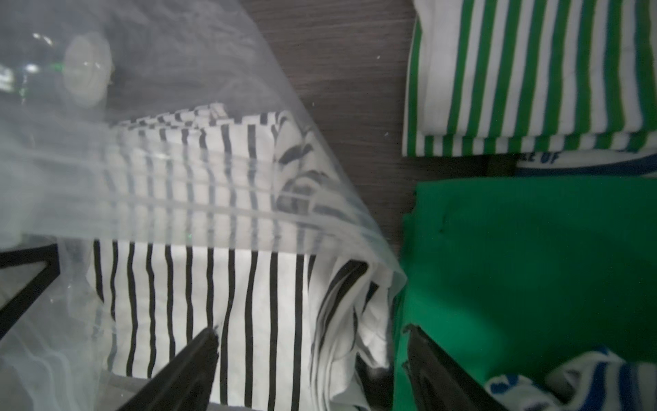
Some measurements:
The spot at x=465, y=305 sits 5 inches from the camera.
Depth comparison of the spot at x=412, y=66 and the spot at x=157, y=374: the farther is the spot at x=412, y=66.
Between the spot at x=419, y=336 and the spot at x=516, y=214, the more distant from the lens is the spot at x=516, y=214.
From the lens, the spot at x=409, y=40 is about 6 inches away.
